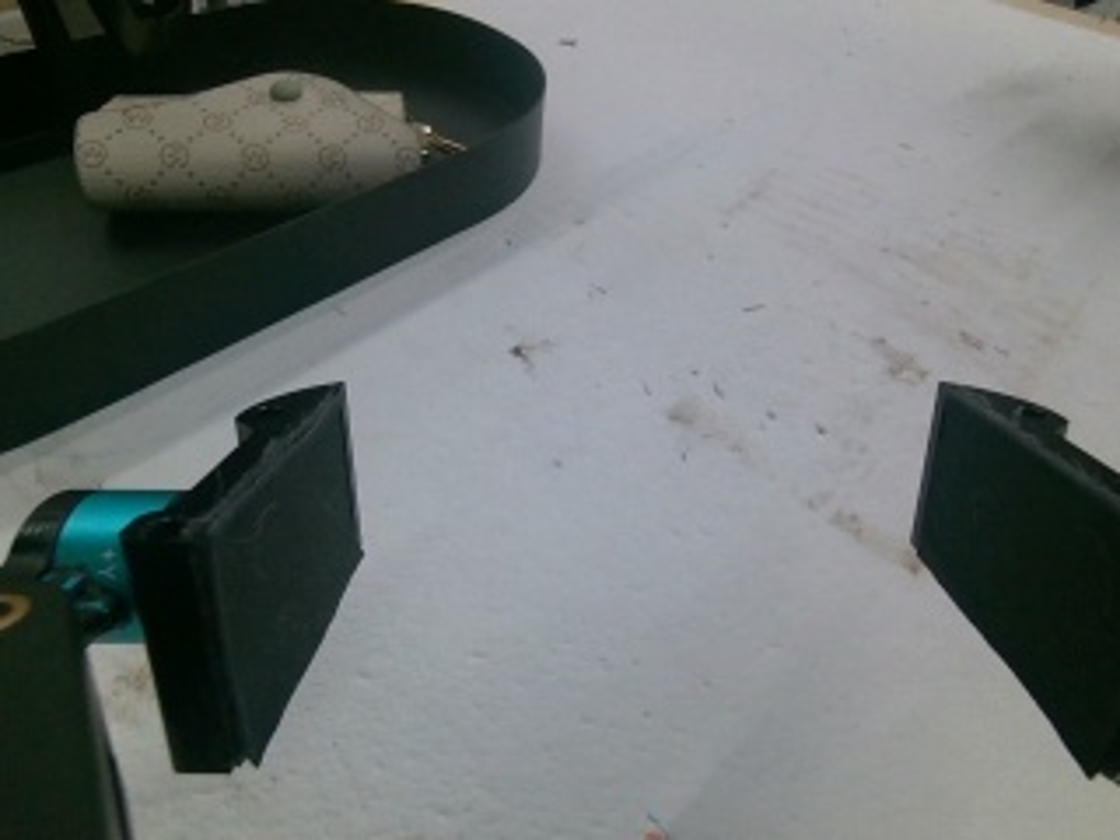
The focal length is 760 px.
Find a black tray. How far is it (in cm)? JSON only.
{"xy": [22, 306], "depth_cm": 22.3}
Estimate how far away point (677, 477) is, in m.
0.196
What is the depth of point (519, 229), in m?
0.270
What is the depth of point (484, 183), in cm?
26.2
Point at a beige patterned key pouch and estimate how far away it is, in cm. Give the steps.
Location: (264, 145)
Edge pixels: (75, 141), (421, 141)
Apparent span = 421 - 75 = 346 px
True span ≈ 10.6 cm
Distance from the camera = focal length * true span / apparent span = 760 * 10.6 / 346 = 23.3 cm
